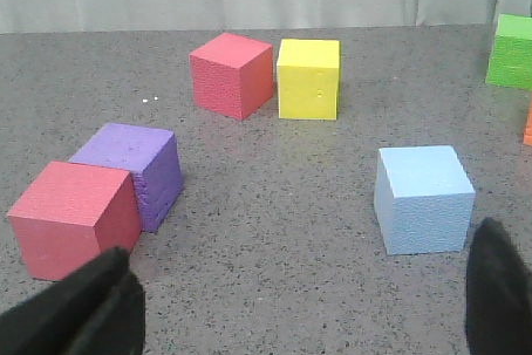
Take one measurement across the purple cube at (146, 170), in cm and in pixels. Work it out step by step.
Actual size ≈ 8.1 cm
Endpoints: (101, 127), (175, 198)
Size in pixels = √((175 − 101)² + (198 − 127)²) = 103 px
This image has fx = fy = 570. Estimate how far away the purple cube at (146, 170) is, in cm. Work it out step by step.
Distance from the camera = focal length × actual size ÷ size in pixels = 570 × 8.1 ÷ 103 = 44.8 cm
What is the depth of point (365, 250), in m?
0.443
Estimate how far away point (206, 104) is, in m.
0.601
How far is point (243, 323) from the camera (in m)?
0.386
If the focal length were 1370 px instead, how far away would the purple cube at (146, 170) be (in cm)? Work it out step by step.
Distance from the camera = focal length × actual size ÷ size in pixels = 1370 × 8.1 ÷ 103 = 107.7 cm
